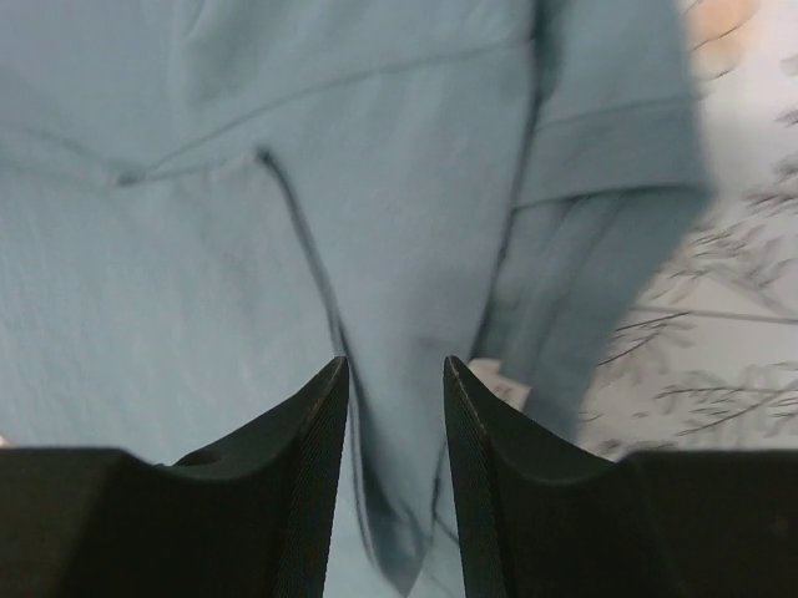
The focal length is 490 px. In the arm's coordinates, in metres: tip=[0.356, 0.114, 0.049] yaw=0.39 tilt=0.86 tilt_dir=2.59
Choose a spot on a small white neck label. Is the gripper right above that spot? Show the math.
Small white neck label: pixel (511, 391)
Going straight down, the gripper lands at: (453, 339)
Gap right in the image ~ 0.025 m
Gap up in the image ~ -0.012 m
Image right, in the arm's axes = (cos(yaw), sin(yaw)) = (cos(0.39), sin(0.39)) = (0.925, 0.380)
Image up, in the arm's axes = (-sin(yaw), cos(yaw)) = (-0.380, 0.925)
Move = gap right * image right + gap up * image up = 0.025 * (0.925, 0.380) + (-0.012) * (-0.380, 0.925) = (0.028, -0.002) m
Goal = tip + move = (0.356, 0.114) + (0.028, -0.002) = (0.384, 0.112) m
Distance to move = sqrt(0.028**2 + (-0.002)**2) = 0.028 m
Lined up (within 0.02 m)? 0.028 >= 0.02, so no
